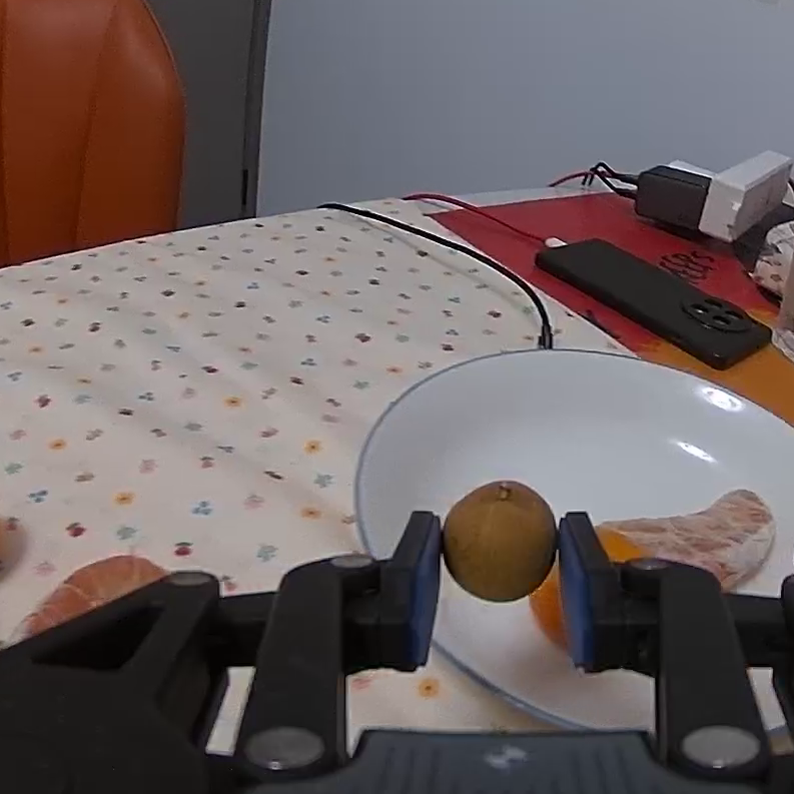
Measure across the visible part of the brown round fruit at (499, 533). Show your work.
Physical span ≈ 2.4 cm
Edges: (499, 482), (499, 601)
Span in the image = 601 - 482 = 119 px
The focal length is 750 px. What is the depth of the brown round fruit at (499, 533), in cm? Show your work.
Distance from the camera = focal length · physical span / span in the image = 750 · 2.4 / 119 = 15.1 cm
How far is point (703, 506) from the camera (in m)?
0.32
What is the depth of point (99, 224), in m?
0.82
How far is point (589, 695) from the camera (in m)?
0.23
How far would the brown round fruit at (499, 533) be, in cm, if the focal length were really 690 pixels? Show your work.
Distance from the camera = focal length · physical span / span in the image = 690 · 2.4 / 119 = 13.9 cm
